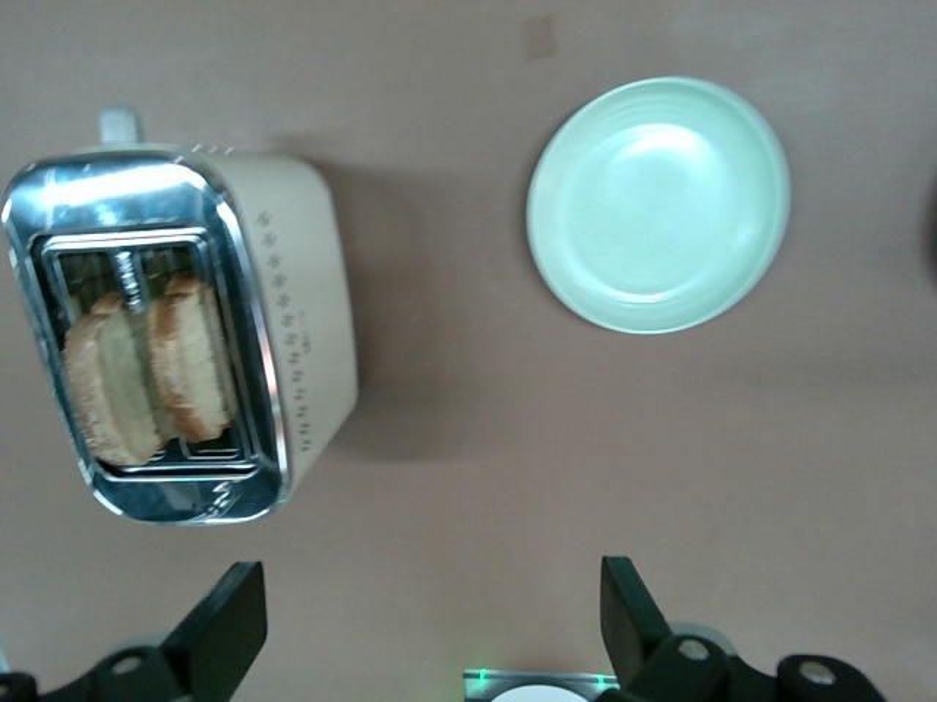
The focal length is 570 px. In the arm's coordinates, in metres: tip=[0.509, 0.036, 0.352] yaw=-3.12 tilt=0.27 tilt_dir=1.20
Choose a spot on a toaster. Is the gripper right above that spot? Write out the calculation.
Toaster: pixel (125, 215)
Where the gripper would land: (503, 292)
Gap right in the image ≈ -0.208 m
Gap up in the image ≈ 0.087 m
Image right, in the arm's axes = (cos(yaw), sin(yaw)) = (cos(-3.12), sin(-3.12)) = (-1.000, -0.022)
Image up, in the arm's axes = (-sin(yaw), cos(yaw)) = (0.022, -1.000)
Move = gap right × image right + gap up × image up = -0.208 × (-1.000, -0.022) + 0.087 × (0.022, -1.000) = (0.210, -0.082) m
Target = tip + move = (0.509, 0.036) + (0.210, -0.082) = (0.719, -0.046) m
Length of the move = √(0.210² + (-0.082)²) = 0.225 m
Lined up (within 0.02 m)? 0.225 ≥ 0.02, so no
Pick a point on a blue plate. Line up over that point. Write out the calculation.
Blue plate: pixel (659, 204)
Where the gripper would land: (503, 292)
Gap right in the image ≈ 0.130 m
Gap up in the image ≈ 0.076 m
Image right, in the arm's axes = (cos(yaw), sin(yaw)) = (cos(-3.12), sin(-3.12)) = (-1.000, -0.022)
Image up, in the arm's axes = (-sin(yaw), cos(yaw)) = (0.022, -1.000)
Move = gap right × image right + gap up × image up = 0.130 × (-1.000, -0.022) + 0.076 × (0.022, -1.000) = (-0.128, -0.079) m
Target = tip + move = (0.509, 0.036) + (-0.128, -0.079) = (0.381, -0.043) m
Length of the move = √((-0.128)² + (-0.079)²) = 0.150 m
Lined up to begin with (within 0.02 m)? 0.150 ≥ 0.02, so no
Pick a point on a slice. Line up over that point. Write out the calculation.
Slice: pixel (183, 328)
Where the gripper would land: (503, 292)
Gap right in the image ≈ -0.169 m
Gap up in the image ≈ 0.026 m, ignoring height (the point only appears below the landing spot because of the viewpoint)
Image right, in the arm's axes = (cos(yaw), sin(yaw)) = (cos(-3.12), sin(-3.12)) = (-1.000, -0.022)
Image up, in the arm's axes = (-sin(yaw), cos(yaw)) = (0.022, -1.000)
Move = gap right × image right + gap up × image up = -0.169 × (-1.000, -0.022) + 0.026 × (0.022, -1.000) = (0.170, -0.022) m
Target = tip + move = (0.509, 0.036) + (0.170, -0.022) = (0.679, 0.014) m
Length of the move = √(0.170² + (-0.022)²) = 0.171 m
Lined up to begin with (within 0.02 m)? 0.171 ≥ 0.02, so no
